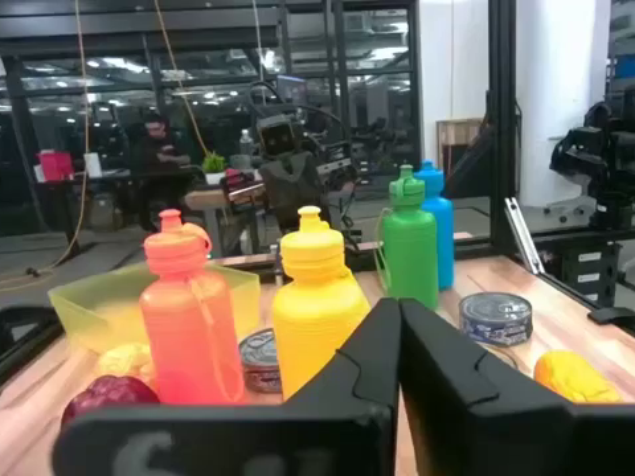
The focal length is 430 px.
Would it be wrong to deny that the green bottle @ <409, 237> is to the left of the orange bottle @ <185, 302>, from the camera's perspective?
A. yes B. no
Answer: B. no
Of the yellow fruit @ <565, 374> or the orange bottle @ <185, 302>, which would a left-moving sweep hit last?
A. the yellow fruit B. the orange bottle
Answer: B. the orange bottle
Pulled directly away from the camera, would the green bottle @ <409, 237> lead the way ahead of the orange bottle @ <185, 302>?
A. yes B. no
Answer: A. yes
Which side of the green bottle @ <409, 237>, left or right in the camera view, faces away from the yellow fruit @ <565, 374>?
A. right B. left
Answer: B. left
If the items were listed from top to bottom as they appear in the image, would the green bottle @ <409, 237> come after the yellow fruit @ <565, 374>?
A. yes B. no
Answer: B. no
